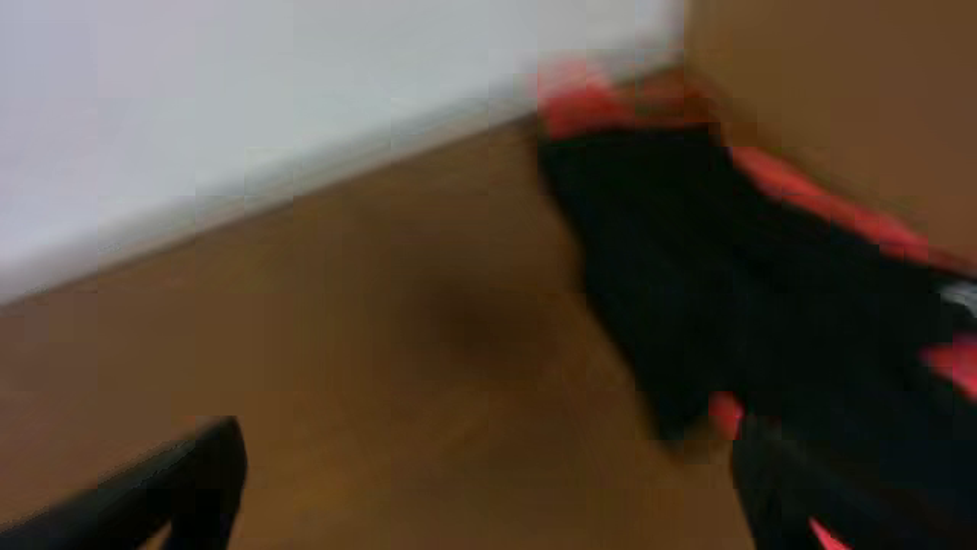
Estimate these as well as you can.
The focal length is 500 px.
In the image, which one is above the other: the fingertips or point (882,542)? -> The fingertips appear above point (882,542) in the image.
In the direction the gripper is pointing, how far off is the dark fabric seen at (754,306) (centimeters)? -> Around 30.5 centimeters forward.
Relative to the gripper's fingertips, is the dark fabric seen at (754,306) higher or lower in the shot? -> In the shot, the dark fabric seen at (754,306) appears higher than the gripper's fingertips.
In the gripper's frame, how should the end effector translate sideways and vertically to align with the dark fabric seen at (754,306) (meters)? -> The in-plane displacement from the gripper axis to the dark fabric seen at (754,306) amounts to 0.231 meters right and 0.131 meters down.
